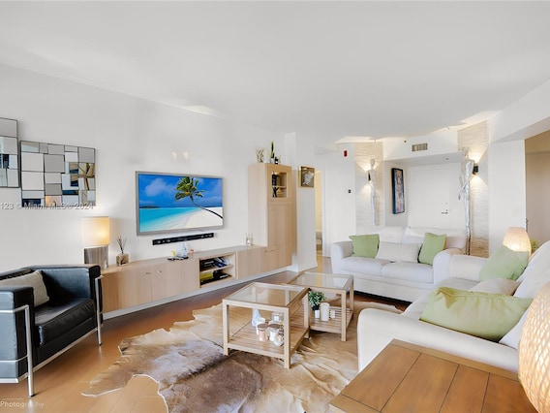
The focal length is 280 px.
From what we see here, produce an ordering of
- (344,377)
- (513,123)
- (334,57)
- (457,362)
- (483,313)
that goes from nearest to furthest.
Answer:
(457,362) → (483,313) → (344,377) → (334,57) → (513,123)

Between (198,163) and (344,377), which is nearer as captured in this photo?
(344,377)

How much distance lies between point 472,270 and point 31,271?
418 cm

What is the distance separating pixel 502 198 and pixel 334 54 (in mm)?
4145

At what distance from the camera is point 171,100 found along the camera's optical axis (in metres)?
3.56

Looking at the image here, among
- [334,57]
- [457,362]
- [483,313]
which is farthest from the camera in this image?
[334,57]

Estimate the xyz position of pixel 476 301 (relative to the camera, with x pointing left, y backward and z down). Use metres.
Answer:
(-0.97, -1.32, 0.46)

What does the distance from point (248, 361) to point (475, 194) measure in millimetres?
5016

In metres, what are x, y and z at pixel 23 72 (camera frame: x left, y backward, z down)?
(2.40, -2.69, -1.28)

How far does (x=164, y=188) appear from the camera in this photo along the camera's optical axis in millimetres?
3686

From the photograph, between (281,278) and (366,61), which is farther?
(281,278)

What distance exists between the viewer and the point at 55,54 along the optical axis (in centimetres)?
245

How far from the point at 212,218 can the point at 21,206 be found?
7.00ft

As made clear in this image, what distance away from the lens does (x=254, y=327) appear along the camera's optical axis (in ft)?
8.35

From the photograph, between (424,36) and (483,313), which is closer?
(483,313)

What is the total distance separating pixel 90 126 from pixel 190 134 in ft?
4.01

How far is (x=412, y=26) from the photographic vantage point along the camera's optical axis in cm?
210

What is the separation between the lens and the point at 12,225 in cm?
261

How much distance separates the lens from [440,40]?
89.8 inches

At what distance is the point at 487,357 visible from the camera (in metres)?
1.11

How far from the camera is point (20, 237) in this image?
8.69 feet

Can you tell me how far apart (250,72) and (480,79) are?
256 cm

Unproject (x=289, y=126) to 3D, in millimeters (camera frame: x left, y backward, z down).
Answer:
(-245, -4763, -1370)
